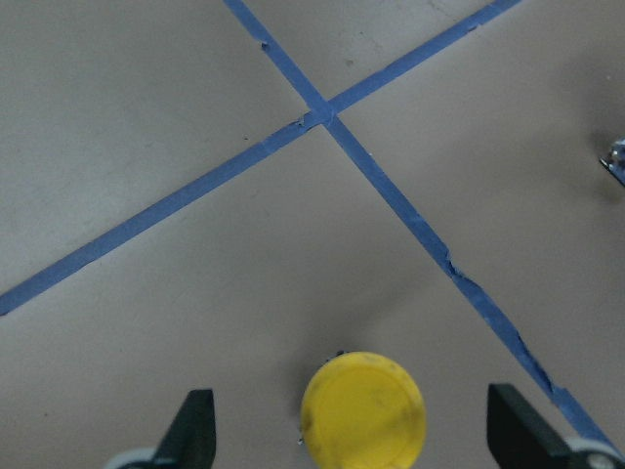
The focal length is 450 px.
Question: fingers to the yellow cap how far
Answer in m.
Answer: 0.011

